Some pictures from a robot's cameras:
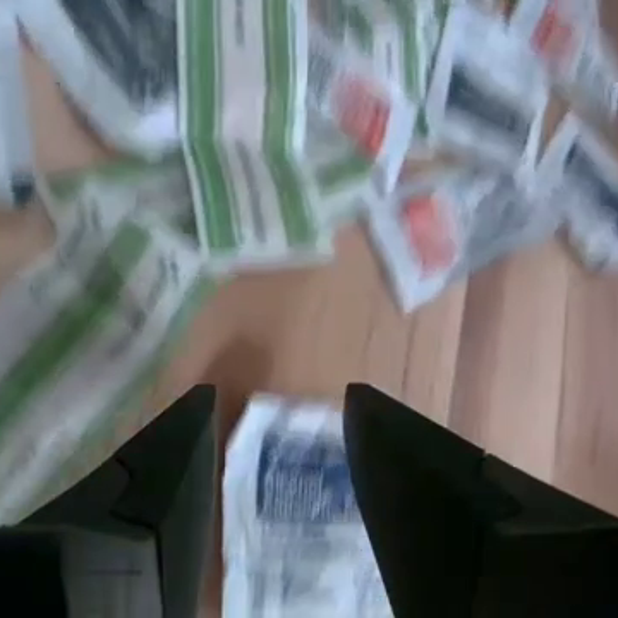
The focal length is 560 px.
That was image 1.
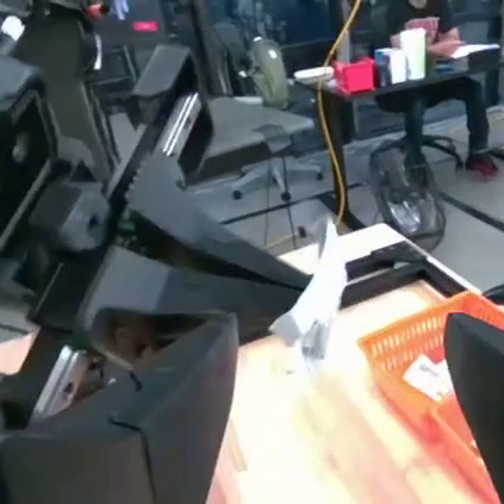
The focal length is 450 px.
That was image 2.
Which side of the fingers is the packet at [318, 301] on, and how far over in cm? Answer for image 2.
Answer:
0.7 centimetres left
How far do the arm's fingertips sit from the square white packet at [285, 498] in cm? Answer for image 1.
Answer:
3.3 centimetres
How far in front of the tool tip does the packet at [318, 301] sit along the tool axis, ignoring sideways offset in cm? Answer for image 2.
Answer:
2.1 centimetres
